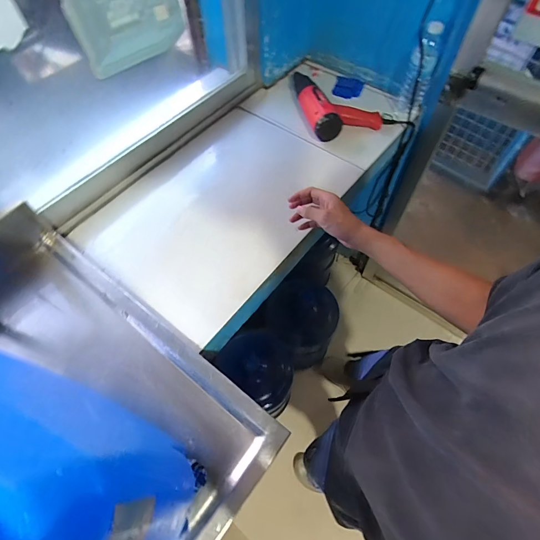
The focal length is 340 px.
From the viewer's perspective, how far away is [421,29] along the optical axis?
2.670 feet

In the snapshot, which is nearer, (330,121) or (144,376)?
(144,376)

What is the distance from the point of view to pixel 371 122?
88.3cm

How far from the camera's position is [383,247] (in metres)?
0.505

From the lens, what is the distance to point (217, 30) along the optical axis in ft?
3.065

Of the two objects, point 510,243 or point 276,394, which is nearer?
point 276,394

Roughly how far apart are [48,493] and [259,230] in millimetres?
846

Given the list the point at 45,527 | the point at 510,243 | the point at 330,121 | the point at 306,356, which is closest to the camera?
the point at 45,527

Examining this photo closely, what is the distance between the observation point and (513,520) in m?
0.188

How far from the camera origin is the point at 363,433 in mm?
417

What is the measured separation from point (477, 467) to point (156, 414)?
43.6 centimetres

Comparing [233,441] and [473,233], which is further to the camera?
[473,233]

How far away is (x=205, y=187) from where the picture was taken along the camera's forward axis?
35.91 inches

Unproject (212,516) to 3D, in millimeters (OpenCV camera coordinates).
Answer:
(-78, 331, 449)

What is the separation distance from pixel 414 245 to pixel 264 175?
1.084m

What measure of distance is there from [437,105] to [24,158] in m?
0.919

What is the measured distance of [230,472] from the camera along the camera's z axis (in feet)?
1.574

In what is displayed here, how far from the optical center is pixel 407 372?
426mm

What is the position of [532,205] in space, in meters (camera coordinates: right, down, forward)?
(1.251, -0.308, 1.596)

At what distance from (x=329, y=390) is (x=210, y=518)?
100.7 centimetres

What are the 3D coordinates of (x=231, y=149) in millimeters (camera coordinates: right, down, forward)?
(-104, -325, 906)

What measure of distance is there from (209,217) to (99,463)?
78.5 cm

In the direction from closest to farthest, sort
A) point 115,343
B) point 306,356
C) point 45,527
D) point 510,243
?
1. point 45,527
2. point 115,343
3. point 306,356
4. point 510,243
